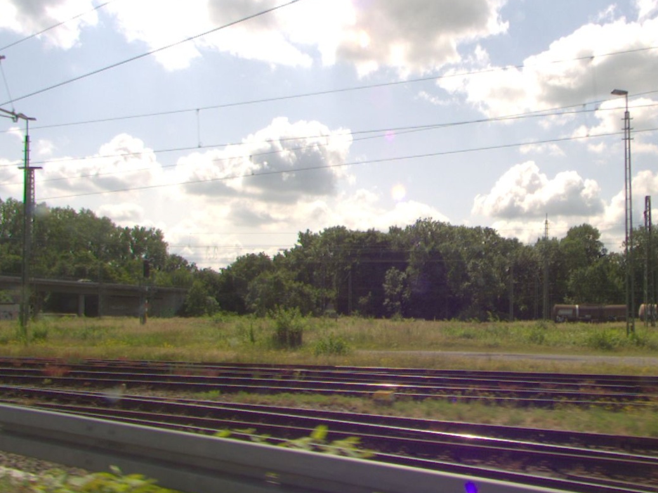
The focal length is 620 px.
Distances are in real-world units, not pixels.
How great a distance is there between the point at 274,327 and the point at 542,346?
13.2 m

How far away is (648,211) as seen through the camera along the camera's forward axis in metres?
54.1

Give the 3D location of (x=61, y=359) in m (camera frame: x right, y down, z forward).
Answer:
(-8.95, 3.77, 22.65)

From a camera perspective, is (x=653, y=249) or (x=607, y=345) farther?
(x=653, y=249)

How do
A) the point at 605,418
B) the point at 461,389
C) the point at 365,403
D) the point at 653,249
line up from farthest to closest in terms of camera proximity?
the point at 653,249 > the point at 461,389 > the point at 365,403 > the point at 605,418

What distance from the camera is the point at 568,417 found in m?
9.82

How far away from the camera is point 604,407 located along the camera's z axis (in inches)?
428

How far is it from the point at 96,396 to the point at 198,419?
399 cm

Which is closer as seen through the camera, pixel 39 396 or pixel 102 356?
pixel 39 396

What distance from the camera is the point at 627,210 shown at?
29775 millimetres

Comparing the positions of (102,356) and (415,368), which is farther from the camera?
(102,356)

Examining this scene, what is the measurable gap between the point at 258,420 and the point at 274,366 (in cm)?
1069

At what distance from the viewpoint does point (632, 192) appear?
97.9 ft

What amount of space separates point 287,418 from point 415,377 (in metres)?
7.48

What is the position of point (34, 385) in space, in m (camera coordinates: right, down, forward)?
(-6.24, 2.92, 14.37)

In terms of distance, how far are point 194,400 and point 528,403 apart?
20.6ft

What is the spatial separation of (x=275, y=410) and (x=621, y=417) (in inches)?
229

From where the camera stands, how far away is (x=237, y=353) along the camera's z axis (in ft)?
74.1

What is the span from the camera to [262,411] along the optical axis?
1016cm

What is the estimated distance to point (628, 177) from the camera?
29998mm

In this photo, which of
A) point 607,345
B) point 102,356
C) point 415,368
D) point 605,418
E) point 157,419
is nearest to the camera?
point 605,418

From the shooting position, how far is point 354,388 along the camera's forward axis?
14.7 m

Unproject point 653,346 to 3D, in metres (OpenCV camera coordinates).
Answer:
(15.37, 4.49, 27.40)
